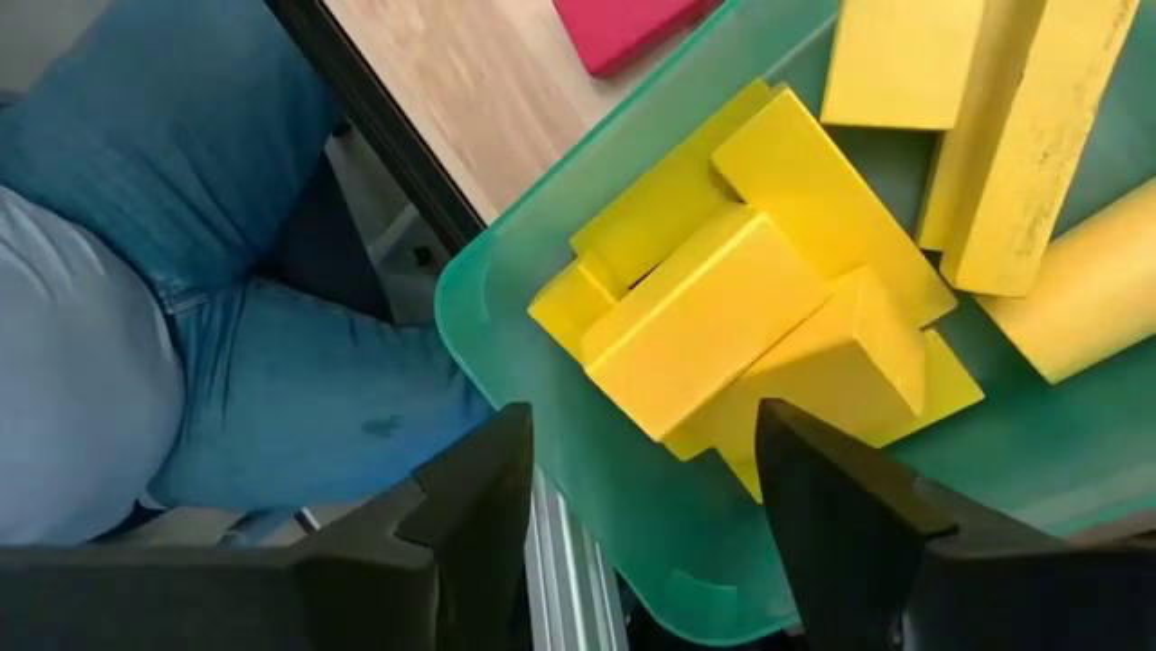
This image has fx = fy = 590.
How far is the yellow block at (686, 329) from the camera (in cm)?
15.4
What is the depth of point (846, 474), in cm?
7.4
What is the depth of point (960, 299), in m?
0.168
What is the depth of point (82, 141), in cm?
56.7
